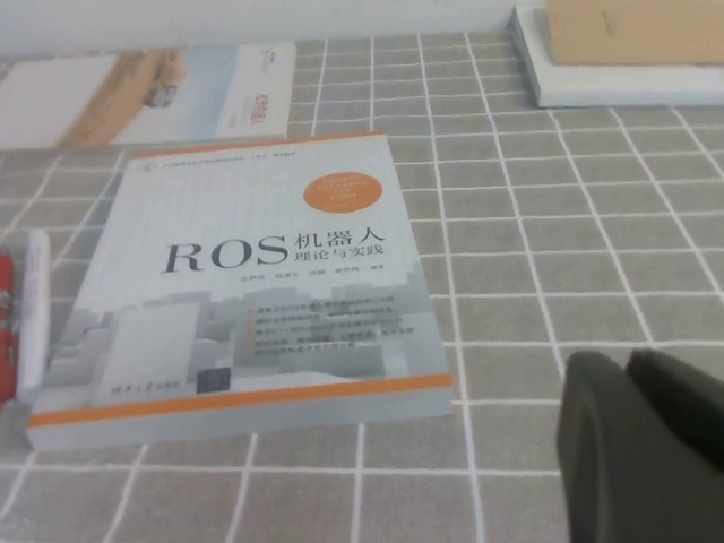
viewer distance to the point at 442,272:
397 millimeters
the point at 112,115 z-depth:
596 millimeters
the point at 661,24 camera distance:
627 millimeters
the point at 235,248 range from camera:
397 millimeters
